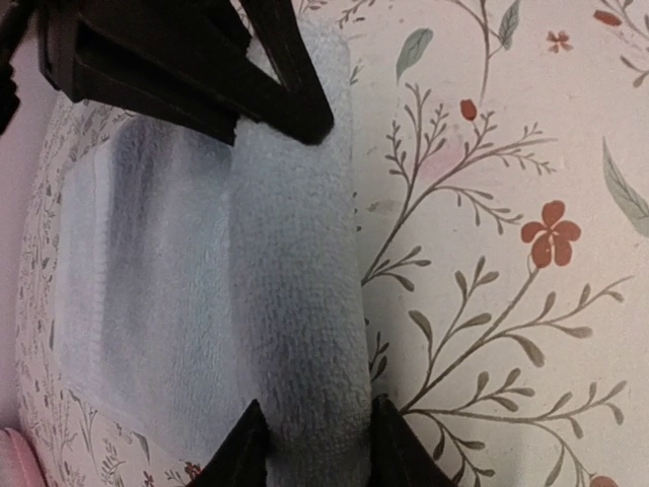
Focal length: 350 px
**how far apart the point at x=533, y=144 and the point at x=120, y=434
Measure in inches.**
10.1 in

**What's the depth to the point at x=530, y=178? Measure in inches.**
3.5 in

**How much distance lies between the point at x=473, y=437 and the point at x=530, y=178, point to point? Measure in inches.**
3.1 in

**Is the point at x=473, y=437 more distant from the camera than 6.1 in?**
no

**Say whether the point at x=120, y=434 is located less than 12 in from the camera that shot this.**
yes

**What is the depth value of the point at x=340, y=235? Measure in inches.**
3.9 in

**Looking at this photo, what's the depth of the point at x=121, y=265? Measure in inches.**
6.9 in

**What is the distance between the camera and the point at x=122, y=255? Measure in inches.**
7.0 in

